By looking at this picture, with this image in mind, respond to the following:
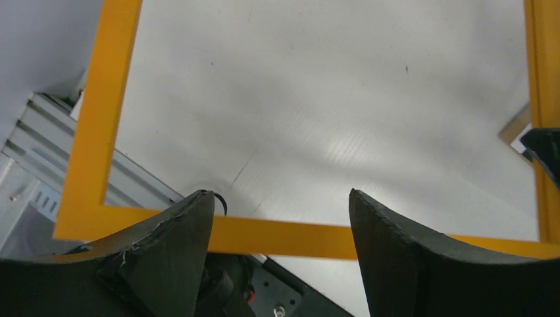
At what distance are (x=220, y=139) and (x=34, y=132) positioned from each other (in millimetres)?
237

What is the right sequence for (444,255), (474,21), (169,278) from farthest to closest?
(474,21), (169,278), (444,255)

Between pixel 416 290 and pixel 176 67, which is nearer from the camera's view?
pixel 416 290

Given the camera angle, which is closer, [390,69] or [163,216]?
[163,216]

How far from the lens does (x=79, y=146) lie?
18.7cm

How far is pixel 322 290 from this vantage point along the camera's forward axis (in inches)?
13.62

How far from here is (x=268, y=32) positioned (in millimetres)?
318

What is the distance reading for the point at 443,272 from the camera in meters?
0.062

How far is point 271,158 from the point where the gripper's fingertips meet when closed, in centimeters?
18.6

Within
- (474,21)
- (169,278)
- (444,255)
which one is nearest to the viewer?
(444,255)

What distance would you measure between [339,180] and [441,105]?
138mm

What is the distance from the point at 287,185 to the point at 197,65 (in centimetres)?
17.3

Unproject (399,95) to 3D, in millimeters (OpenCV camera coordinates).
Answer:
(128, -71, 315)

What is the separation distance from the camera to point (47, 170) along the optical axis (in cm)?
35.6

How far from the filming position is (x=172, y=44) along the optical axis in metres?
0.327

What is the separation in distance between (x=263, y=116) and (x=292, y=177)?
0.077m

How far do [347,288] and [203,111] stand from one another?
0.271 m

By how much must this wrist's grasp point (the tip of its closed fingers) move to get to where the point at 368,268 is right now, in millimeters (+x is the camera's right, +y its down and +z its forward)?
(36, 26, -33)

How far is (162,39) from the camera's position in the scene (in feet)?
1.072

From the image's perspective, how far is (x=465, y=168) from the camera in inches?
12.51

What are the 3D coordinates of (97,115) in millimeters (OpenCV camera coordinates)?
(-125, -30, 190)

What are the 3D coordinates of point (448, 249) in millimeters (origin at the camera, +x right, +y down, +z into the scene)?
(43, 23, 73)

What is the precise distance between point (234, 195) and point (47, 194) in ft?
0.788

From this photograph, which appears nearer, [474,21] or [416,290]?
[416,290]

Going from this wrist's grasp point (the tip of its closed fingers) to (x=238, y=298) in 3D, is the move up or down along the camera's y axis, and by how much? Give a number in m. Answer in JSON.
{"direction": "down", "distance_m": 0.121}

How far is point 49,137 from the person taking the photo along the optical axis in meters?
0.351

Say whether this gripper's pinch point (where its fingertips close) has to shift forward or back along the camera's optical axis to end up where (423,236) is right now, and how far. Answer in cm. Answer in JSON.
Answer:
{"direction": "back", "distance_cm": 6.4}
